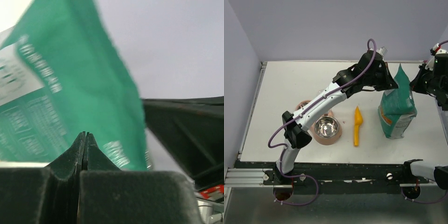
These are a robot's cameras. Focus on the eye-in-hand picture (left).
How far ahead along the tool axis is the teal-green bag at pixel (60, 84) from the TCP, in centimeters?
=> About 5.6 cm along the axis.
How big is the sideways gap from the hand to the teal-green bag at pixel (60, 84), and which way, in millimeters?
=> Estimate: 26 mm to the left.
